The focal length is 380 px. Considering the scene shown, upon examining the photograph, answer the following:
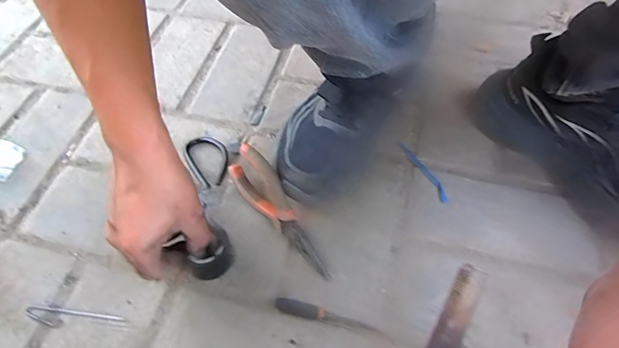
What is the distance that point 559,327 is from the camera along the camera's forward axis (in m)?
0.341

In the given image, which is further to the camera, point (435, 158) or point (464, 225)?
point (435, 158)

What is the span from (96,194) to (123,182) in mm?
161

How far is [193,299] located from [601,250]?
417mm

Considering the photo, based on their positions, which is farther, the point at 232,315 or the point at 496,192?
the point at 496,192

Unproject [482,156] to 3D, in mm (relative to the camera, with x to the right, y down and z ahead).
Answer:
(208, -20, 456)

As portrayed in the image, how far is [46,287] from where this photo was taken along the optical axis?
0.375 meters

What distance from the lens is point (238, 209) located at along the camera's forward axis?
41.9 centimetres

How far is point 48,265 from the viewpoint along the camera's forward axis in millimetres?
387

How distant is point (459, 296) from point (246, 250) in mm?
239

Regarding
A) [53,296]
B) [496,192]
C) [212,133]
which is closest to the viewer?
[53,296]

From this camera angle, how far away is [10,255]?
395 mm

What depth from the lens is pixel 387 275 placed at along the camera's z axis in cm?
37.4

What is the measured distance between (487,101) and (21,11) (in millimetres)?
722

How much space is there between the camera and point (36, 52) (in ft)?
1.853

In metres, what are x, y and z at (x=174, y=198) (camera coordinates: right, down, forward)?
(-0.110, 0.020, 0.308)

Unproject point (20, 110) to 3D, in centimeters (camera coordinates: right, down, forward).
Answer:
(-38.3, -8.5, 50.5)

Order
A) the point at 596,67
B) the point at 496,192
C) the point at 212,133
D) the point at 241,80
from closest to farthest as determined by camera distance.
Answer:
the point at 596,67
the point at 496,192
the point at 212,133
the point at 241,80

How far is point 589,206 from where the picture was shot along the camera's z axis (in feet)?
1.328

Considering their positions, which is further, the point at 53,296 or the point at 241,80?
the point at 241,80

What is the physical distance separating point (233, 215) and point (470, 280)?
26.9 centimetres

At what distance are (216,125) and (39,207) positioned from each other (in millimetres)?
216

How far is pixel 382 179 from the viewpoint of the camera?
1.435 ft
